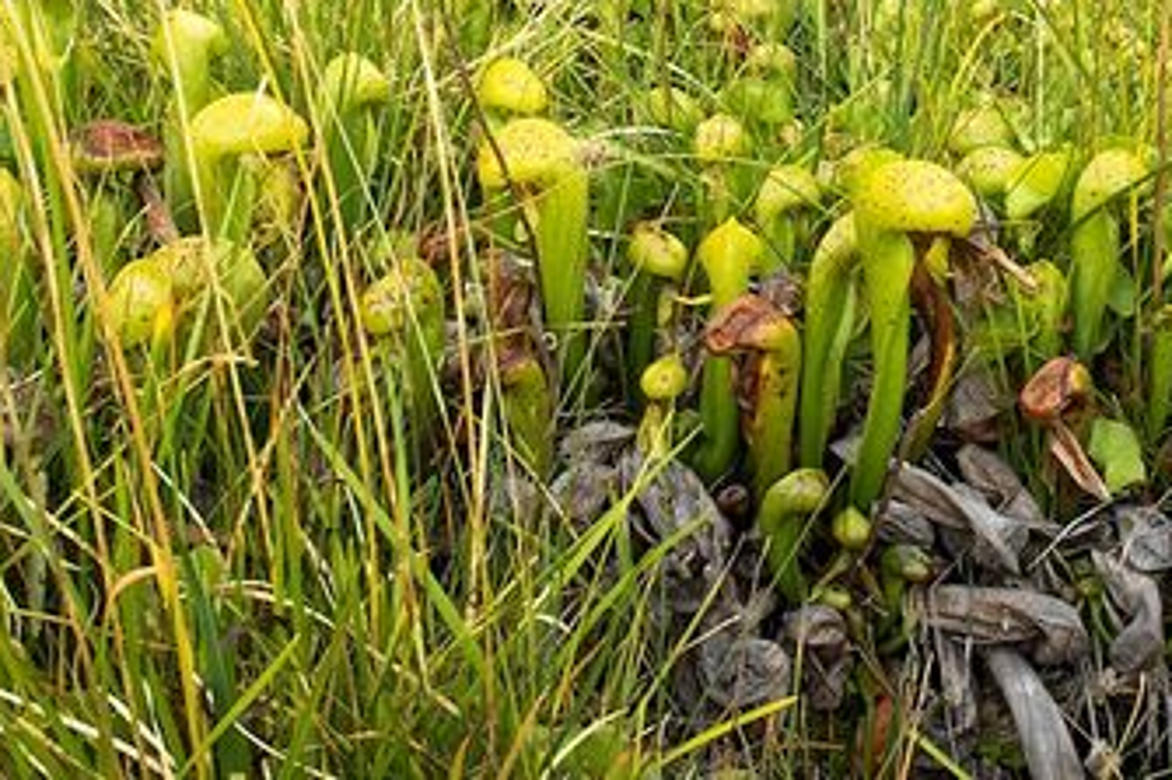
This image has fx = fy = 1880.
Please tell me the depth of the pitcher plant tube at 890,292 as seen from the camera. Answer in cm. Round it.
about 154cm
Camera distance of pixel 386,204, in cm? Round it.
about 174cm
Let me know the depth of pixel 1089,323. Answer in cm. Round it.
about 176cm
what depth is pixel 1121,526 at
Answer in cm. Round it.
about 169cm
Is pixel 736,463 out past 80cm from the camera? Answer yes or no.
yes
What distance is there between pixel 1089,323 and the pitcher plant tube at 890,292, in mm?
about 301mm
